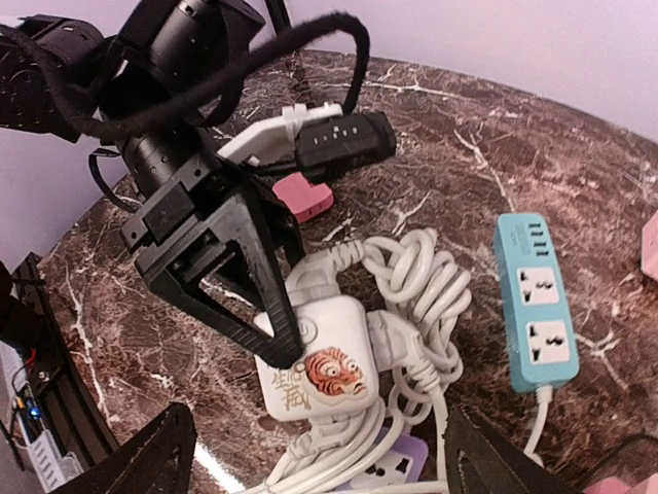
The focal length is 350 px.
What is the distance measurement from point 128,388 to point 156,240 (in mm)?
249

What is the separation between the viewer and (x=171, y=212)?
150 millimetres

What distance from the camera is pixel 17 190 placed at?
1.470 ft

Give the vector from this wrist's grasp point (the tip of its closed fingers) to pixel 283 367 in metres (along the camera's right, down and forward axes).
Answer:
(-0.017, 0.004, 0.065)

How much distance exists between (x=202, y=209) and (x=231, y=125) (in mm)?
458

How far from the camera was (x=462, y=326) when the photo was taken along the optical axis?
0.277 meters

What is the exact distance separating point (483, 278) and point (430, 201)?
108mm

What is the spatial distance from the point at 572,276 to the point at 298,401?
27.8 cm

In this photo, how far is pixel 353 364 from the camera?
0.158 meters

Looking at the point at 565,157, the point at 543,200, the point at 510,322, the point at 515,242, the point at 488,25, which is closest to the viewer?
the point at 510,322

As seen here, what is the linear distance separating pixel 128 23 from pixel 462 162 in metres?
0.369

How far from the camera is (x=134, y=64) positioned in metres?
0.160

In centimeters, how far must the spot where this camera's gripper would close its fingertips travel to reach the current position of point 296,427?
18.9

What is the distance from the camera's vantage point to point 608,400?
20.1 centimetres

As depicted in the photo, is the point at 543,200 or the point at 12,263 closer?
the point at 543,200

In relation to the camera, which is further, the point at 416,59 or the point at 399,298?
the point at 416,59

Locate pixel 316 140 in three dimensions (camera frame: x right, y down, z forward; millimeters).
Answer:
(-2, -54, 172)

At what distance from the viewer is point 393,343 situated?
7.08 inches

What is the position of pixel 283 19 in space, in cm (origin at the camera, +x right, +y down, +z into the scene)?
(-8.4, -52.9, 69.6)

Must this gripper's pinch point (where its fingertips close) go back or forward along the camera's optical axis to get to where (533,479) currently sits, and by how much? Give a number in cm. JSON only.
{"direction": "back", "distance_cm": 4.1}

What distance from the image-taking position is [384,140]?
0.557ft

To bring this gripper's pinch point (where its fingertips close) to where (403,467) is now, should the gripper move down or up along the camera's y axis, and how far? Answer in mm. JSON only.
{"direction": "down", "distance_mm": 104}

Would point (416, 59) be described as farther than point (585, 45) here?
Yes

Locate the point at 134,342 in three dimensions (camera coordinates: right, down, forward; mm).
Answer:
(-203, 103, 340)

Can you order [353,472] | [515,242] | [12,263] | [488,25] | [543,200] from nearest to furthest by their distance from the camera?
[353,472] < [515,242] < [543,200] < [488,25] < [12,263]

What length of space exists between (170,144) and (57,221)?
534 millimetres

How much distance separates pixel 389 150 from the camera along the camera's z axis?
0.583ft
